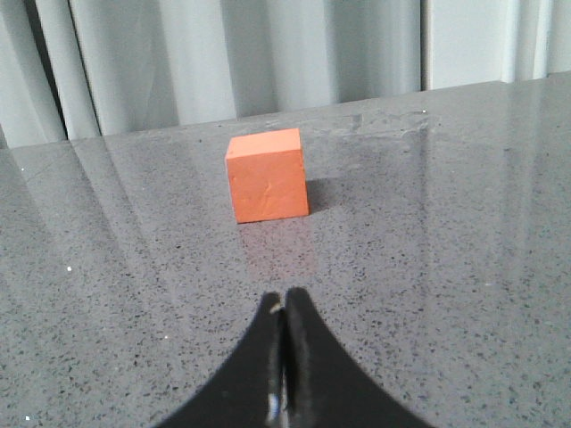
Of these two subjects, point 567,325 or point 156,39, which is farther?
point 156,39

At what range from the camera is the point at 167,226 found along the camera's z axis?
38.3 centimetres

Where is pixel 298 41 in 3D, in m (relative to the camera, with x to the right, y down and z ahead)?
(0.024, -0.248, 0.673)

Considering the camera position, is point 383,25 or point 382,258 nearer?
point 382,258

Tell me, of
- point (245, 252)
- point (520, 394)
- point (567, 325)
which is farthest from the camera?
point (245, 252)

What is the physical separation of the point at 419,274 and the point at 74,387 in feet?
0.67

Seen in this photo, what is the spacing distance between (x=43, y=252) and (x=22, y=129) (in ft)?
1.44

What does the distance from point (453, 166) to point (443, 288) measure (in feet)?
0.64

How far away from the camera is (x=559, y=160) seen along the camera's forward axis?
1.310 feet

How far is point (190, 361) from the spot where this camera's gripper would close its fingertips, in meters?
0.14

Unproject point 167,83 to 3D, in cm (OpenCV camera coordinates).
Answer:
(-18.1, -19.0, 69.5)

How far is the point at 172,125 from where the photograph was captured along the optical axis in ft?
2.38

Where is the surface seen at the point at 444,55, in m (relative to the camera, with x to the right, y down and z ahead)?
(0.248, -0.226, 0.677)

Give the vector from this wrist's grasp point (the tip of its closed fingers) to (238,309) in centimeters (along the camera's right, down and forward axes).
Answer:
(-2.9, 3.2, 14.8)

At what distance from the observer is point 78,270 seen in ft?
1.09

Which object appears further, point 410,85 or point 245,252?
point 410,85

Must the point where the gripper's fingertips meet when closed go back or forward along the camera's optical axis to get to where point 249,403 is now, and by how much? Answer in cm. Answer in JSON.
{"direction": "back", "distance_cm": 5.0}

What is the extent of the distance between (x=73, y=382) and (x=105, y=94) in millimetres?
561

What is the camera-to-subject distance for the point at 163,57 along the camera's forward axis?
677mm

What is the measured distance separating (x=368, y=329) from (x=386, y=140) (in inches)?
12.71

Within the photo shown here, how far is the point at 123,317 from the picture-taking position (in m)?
0.27

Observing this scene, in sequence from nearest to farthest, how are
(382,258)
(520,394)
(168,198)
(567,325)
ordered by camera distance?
1. (520,394)
2. (567,325)
3. (382,258)
4. (168,198)

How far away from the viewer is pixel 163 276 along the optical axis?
310mm

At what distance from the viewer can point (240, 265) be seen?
310mm

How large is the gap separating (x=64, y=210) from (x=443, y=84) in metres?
0.57

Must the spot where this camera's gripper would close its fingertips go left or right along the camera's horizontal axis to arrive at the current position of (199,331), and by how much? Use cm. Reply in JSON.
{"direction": "left", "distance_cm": 5.1}

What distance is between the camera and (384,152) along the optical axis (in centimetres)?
48.2
